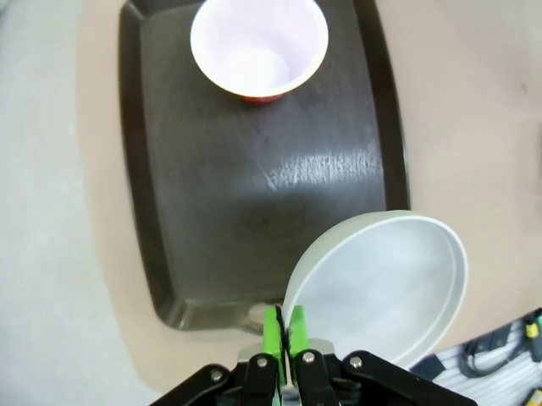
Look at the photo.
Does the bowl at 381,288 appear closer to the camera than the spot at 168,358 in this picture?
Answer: yes
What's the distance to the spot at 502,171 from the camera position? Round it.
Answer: ~32 cm
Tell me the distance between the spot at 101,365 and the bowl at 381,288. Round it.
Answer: ~40 cm
